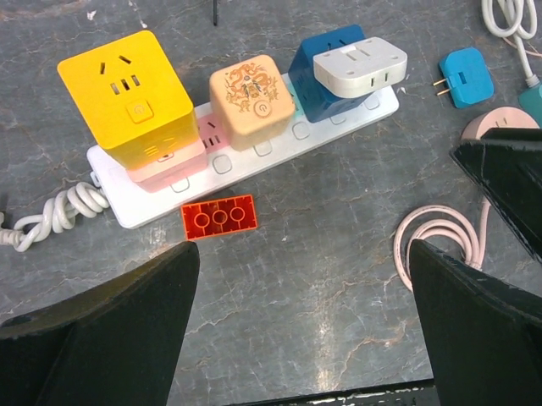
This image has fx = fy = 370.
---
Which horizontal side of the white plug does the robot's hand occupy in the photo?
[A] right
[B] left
[B] left
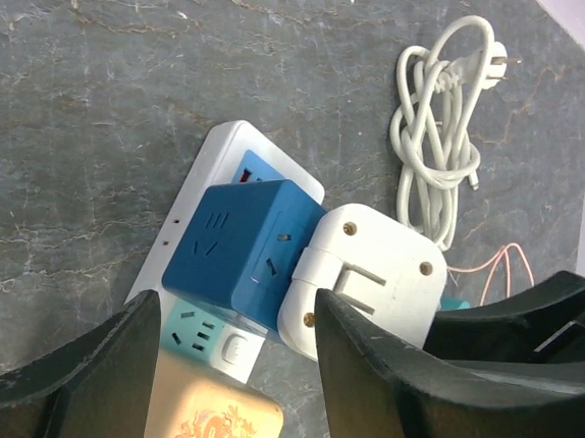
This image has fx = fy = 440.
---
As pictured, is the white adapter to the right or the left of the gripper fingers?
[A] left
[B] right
[B] right
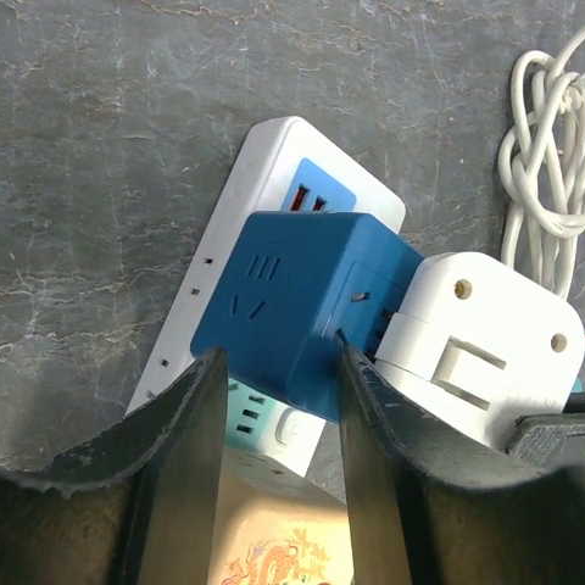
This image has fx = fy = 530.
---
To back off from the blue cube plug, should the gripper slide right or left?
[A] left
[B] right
[A] left
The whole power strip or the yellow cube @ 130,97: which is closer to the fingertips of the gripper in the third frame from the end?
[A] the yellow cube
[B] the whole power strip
[A] the yellow cube
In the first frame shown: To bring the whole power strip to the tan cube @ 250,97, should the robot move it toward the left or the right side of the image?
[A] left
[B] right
[B] right
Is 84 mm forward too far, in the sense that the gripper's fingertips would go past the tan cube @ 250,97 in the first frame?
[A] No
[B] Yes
[A] No
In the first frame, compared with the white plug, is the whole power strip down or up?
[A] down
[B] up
[A] down
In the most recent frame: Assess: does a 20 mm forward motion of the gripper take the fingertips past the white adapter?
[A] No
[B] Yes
[B] Yes
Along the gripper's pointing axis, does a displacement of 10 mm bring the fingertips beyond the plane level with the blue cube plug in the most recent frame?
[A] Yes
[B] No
[B] No
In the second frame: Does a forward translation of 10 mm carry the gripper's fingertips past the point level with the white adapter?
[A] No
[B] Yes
[A] No
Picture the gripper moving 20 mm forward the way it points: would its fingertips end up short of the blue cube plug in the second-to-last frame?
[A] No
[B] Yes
[B] Yes
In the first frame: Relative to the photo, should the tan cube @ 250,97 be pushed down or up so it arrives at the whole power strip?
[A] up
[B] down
[B] down
